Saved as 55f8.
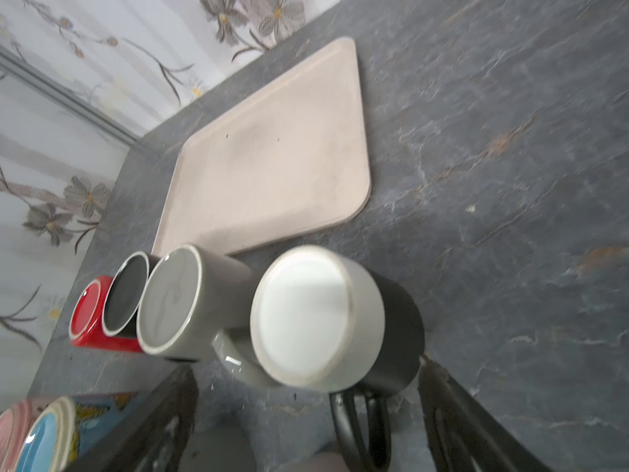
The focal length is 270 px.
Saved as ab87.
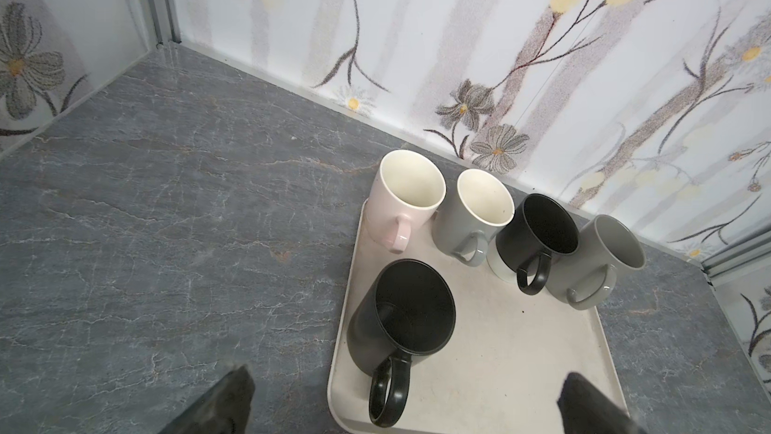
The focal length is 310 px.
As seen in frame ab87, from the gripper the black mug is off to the right.
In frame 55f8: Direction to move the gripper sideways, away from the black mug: right.
